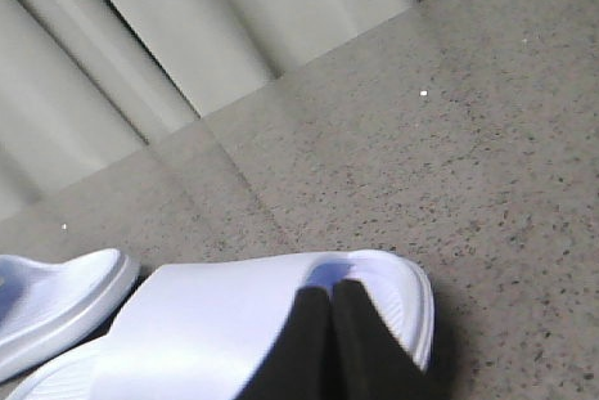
<question>how far is the slipper @ x=185, y=338 off the gripper centerline, left or right?</question>
<answer>5.4 cm to the left</answer>
<question>If the end effector travels 13 cm straight along where it's pointed, does it stop short of the slipper @ x=185, y=338? True or false?</question>
<answer>false</answer>
<question>vertical gripper-frame offset to the slipper @ x=185, y=338?</question>
<answer>7.5 cm down</answer>
